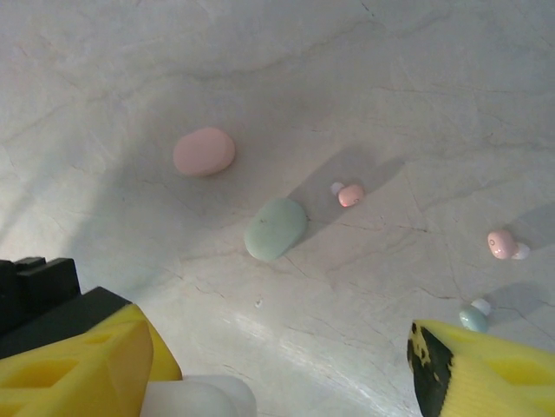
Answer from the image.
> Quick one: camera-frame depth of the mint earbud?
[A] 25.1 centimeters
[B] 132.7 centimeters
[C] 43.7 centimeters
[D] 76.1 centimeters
A
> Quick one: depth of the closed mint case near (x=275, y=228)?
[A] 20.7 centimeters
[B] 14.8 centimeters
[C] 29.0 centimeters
C
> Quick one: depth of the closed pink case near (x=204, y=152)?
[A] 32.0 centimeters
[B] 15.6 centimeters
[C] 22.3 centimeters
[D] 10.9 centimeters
A
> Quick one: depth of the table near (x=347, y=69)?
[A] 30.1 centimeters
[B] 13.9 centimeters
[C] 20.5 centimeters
A
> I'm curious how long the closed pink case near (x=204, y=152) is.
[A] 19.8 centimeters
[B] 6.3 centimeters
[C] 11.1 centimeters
B
